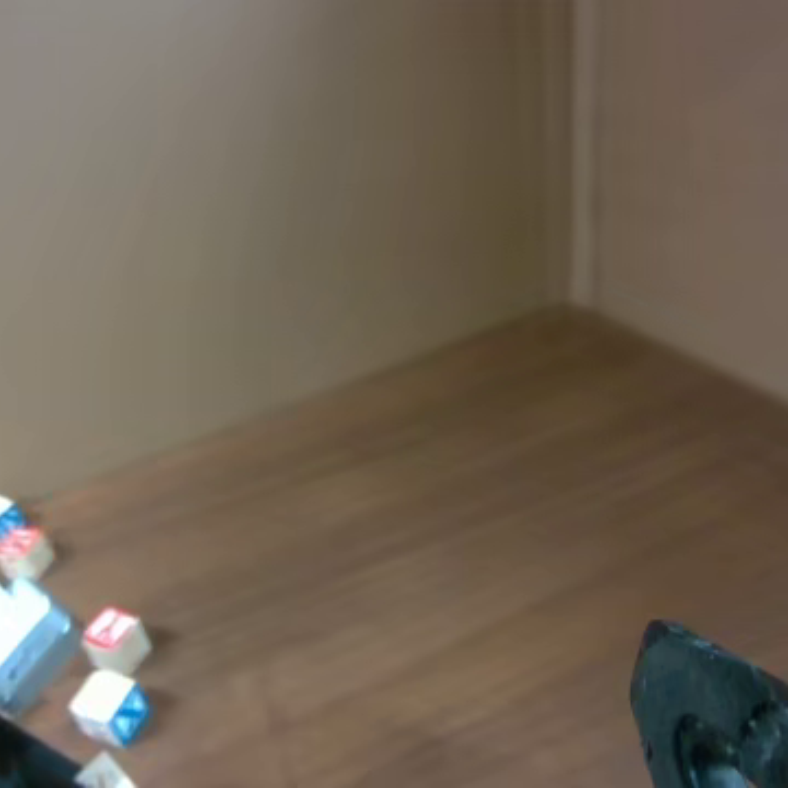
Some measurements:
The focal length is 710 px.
How wide is the cube @ x=110, y=708, so I know how far to open the claw? Report lengths in inches. Number only.
1.7
what depth is the cube @ x=110, y=708 at
Report lengths in inches. Number only.
16.8
